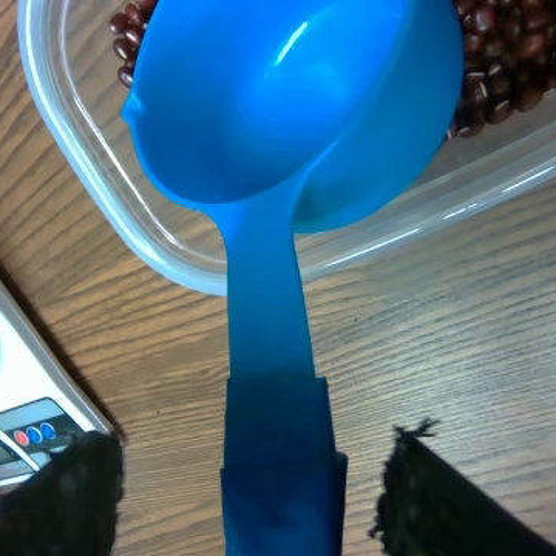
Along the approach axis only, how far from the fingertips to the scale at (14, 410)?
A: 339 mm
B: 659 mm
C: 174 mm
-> C
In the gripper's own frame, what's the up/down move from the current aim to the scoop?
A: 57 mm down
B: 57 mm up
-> B
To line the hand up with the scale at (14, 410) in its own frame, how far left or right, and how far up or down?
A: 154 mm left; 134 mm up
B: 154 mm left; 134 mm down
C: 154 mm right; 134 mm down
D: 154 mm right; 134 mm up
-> B
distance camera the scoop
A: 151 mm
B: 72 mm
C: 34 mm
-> A
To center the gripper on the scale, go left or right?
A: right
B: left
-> B
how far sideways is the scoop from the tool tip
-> 9 mm right
